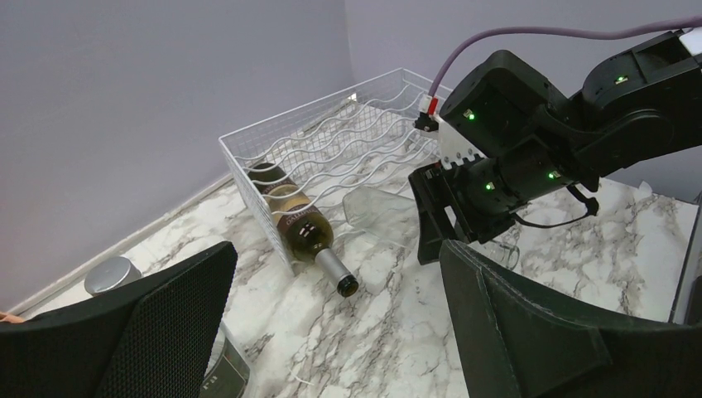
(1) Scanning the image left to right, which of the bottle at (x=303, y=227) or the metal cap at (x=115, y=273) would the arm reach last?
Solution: the bottle
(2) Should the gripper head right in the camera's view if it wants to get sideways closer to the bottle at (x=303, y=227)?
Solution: no
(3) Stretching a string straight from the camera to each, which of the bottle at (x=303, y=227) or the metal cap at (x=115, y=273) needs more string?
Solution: the bottle
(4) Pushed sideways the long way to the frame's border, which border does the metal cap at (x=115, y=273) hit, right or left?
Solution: right
